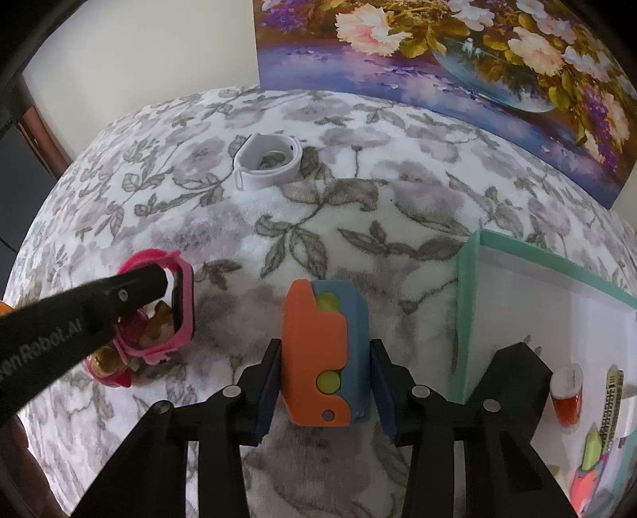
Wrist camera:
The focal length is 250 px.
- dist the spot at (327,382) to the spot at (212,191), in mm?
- 171 mm
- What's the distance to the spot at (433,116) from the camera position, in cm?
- 21.9 cm
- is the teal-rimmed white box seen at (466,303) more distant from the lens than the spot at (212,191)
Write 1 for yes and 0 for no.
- 0
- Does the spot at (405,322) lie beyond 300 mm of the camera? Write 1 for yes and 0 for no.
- 0
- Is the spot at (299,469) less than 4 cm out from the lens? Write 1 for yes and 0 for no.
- 0
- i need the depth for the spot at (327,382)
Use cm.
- 9.9 cm
